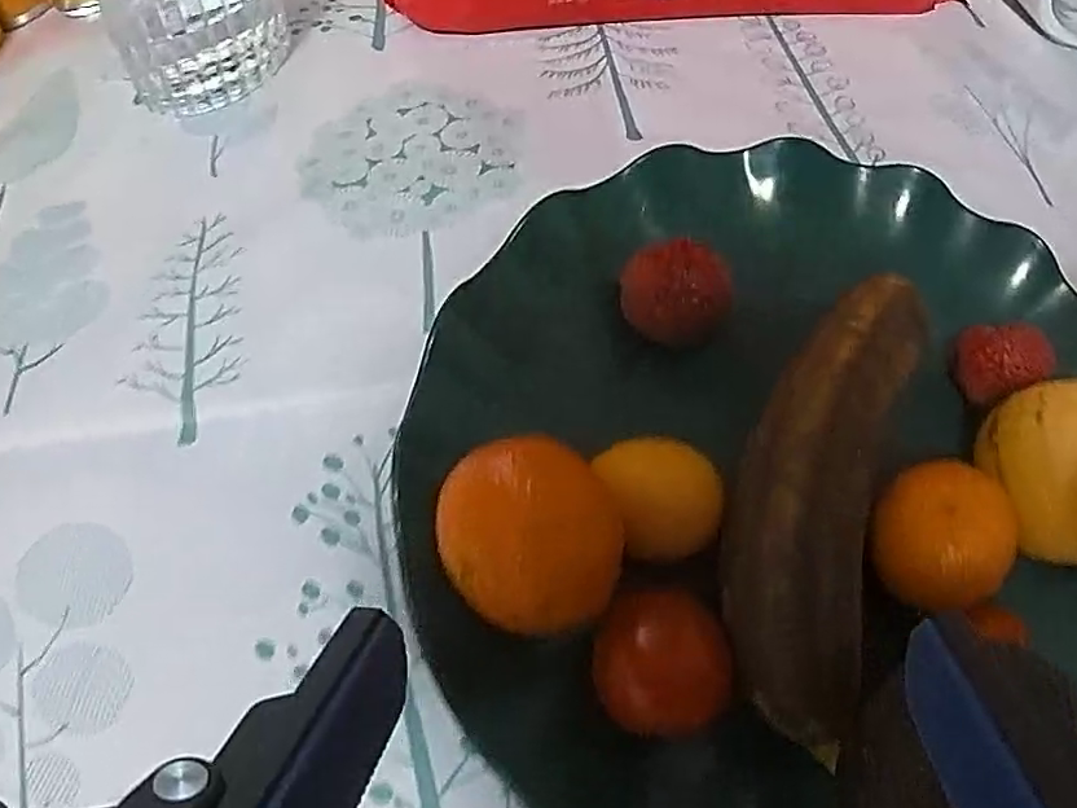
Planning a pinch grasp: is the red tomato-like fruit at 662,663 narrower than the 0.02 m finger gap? no
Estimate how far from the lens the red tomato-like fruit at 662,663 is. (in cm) I'd estimate 17.4 cm.
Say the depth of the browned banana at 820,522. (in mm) 182 mm from the camera.
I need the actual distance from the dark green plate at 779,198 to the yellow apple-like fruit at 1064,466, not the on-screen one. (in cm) Around 13.0 cm.
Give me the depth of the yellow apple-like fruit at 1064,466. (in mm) Looks like 190 mm.
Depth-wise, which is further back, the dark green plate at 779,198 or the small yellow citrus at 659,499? The dark green plate is more distant.
